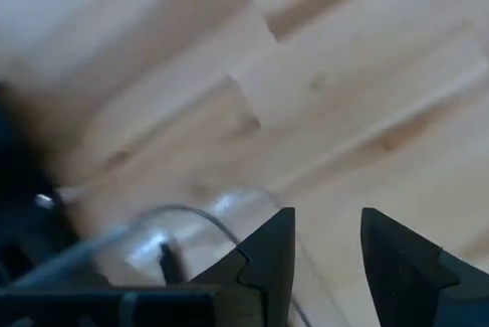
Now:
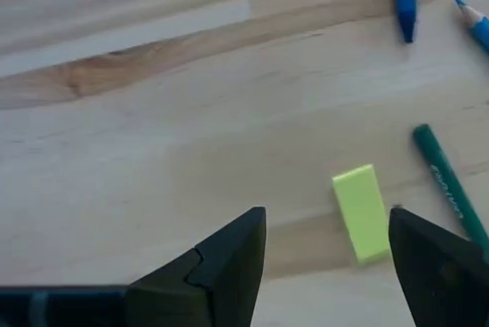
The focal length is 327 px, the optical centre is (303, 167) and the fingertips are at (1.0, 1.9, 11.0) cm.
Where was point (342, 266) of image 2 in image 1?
out of view
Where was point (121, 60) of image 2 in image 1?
[413, 122]
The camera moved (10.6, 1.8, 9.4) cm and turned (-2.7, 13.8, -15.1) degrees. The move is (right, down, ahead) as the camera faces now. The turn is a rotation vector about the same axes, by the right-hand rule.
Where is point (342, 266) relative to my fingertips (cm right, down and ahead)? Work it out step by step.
In image 1: out of view, so can't triangulate
Depth ≈ 16.7 cm
Right of the camera = (x - centre x) * depth / focal length = (342 - 303) * 16.7 / 327 = 2.0 cm
Down from the camera = (y - centre y) * depth / focal length = (266 - 167) * 16.7 / 327 = 5.1 cm
From the fingertips = (right, down, depth) - fingertips = (2.0, 5.1, 16.7) - (1.0, 1.9, 11.0) = (1.0, 3.2, 5.7) cm
Between the fingers? no
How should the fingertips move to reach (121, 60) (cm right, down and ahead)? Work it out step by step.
In image 1: (413, 122)
Lens distortion: small
Corrected for the turn = (413, 122) rotated by (2.7, -13.8, 15.1) degrees = (341, 128)
Shift in x = 341 - 121 = 220 px
Pixels from centre = 341 - 303 = 38 px
Depth = (focal length * move right - pixels from centre * move ahead) / shift = (327 * 10.6 - 38 * 9.4) / 220 = (3466.2 - 357.2) / 220 = 3109 / 220 = 14.1 cm
Right of the camera = (x - centre x) * depth / focal length = (121 - 303) * 14.1 / 327 = -7.8 cm
Down from the camera = (y - centre y) * depth / focal length = (60 - 167) * 14.1 / 327 = -4.6 cm
From the fingertips = (right, down, depth) - fingertips = (-7.8, -4.6, 14.1) - (1.0, 1.9, 11.0) = (-8.8, -6.5, 3.1) cm
Between the fingers? no
